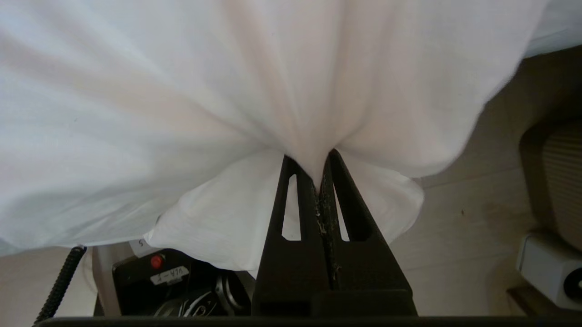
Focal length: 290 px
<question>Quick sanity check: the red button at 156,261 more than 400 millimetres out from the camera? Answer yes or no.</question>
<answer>Yes.</answer>
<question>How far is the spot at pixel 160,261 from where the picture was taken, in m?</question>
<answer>About 0.704 metres.</answer>
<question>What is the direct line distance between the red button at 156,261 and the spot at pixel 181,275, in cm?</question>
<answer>About 7.1 centimetres.</answer>
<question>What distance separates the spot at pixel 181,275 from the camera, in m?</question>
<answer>About 0.696 metres.</answer>
